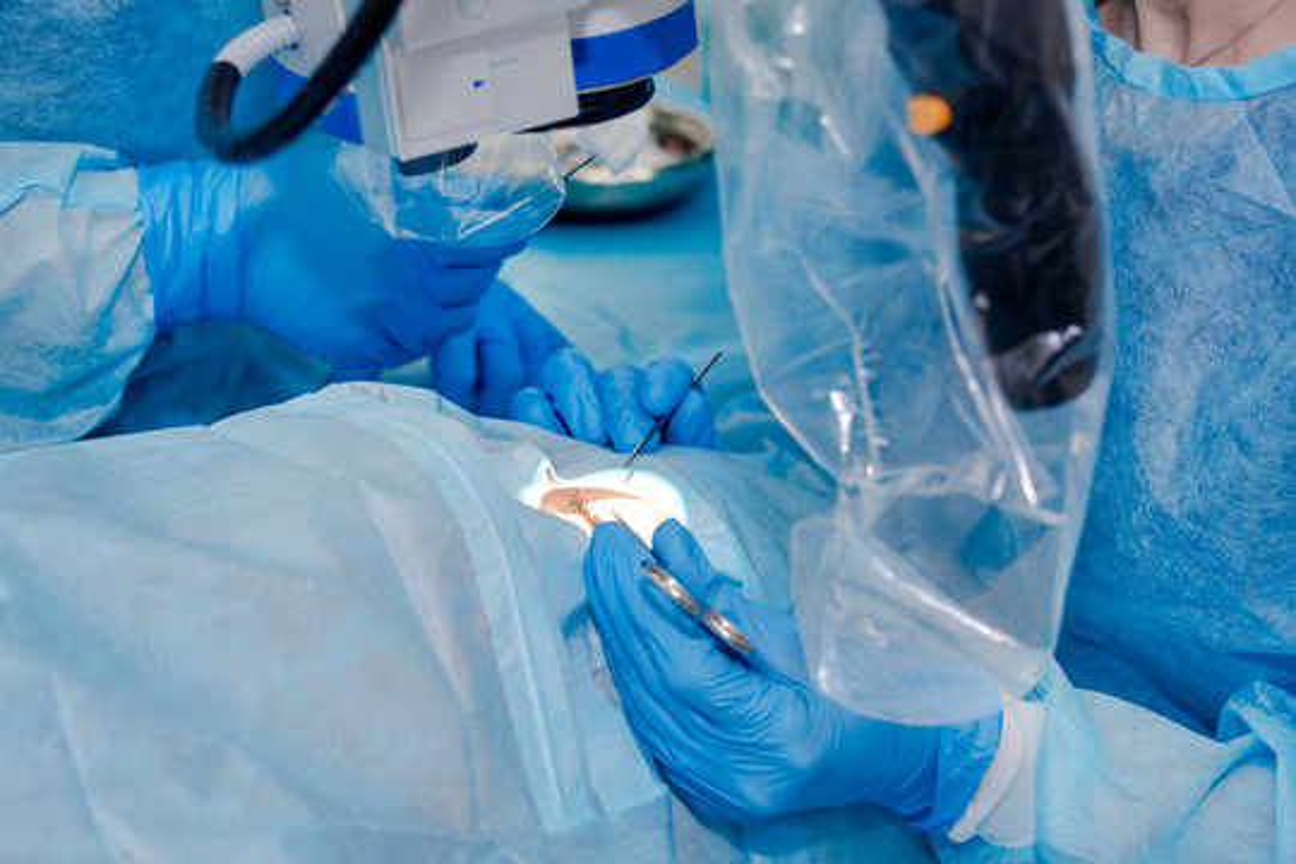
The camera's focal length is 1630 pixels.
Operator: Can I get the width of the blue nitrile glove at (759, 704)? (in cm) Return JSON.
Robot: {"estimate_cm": 9.1}
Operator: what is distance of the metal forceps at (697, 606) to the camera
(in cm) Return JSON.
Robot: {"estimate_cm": 69.8}
